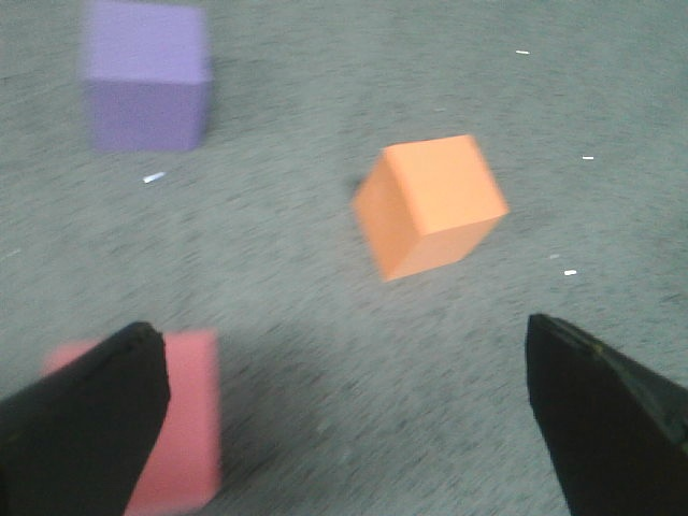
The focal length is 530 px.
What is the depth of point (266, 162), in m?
0.351
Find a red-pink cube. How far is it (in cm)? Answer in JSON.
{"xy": [184, 420], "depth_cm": 20.2}
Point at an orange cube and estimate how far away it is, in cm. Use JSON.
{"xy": [430, 205], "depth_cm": 29.2}
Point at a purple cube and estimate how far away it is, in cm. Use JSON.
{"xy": [145, 87], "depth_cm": 28.4}
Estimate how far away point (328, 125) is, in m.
0.384
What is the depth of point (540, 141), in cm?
44.1
